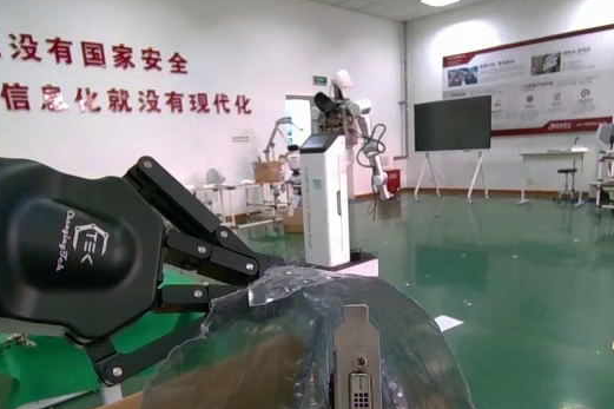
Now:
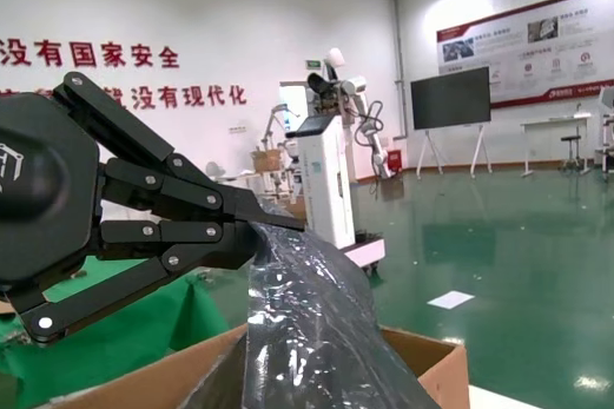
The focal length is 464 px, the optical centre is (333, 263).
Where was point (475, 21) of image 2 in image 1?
[481, 50]
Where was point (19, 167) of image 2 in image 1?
[105, 244]
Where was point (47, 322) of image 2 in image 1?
[119, 371]
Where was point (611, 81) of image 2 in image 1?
[609, 119]
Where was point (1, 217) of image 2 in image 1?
[89, 285]
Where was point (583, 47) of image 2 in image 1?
[584, 84]
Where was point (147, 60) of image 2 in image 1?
[157, 64]
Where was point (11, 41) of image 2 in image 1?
[23, 37]
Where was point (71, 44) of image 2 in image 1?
[82, 43]
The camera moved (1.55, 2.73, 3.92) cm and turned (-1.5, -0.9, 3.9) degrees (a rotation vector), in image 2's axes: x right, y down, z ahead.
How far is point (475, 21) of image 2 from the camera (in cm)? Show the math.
Same point in image 1: (481, 50)
Lens distortion: small
With the camera's turn undone = (481, 50) rotated by (1.5, 0.9, -3.9) degrees = (475, 24)
Parallax in y = 24 - 21 = 3 px, too small to triangulate
Depth by eye ≈ 629.5 cm
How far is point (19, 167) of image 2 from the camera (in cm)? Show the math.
Same point in image 1: (105, 244)
Lens distortion: small
With the camera's turn undone = (105, 244) rotated by (1.5, 0.9, -3.9) degrees = (113, 247)
Parallax in x = 113 - 19 = 94 px
Pixels from centre = 113 - 333 = -220 px
Depth = (focal length · move right - pixels from centre · move ahead) / parallax = (464 · 1.55 - (-220) · 3.92) / 94 = (719.2 - (-862.4)) / 94 = 1581.6 / 94 = 16.8 cm
